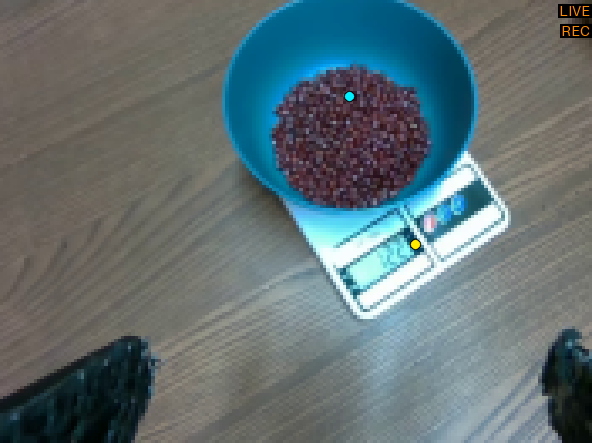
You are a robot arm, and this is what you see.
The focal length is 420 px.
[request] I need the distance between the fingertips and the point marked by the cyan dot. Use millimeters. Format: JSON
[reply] {"result_mm": 273}
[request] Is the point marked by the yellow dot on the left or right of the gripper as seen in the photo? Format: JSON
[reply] {"result": "right"}
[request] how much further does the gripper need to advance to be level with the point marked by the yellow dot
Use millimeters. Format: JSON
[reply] {"result_mm": 218}
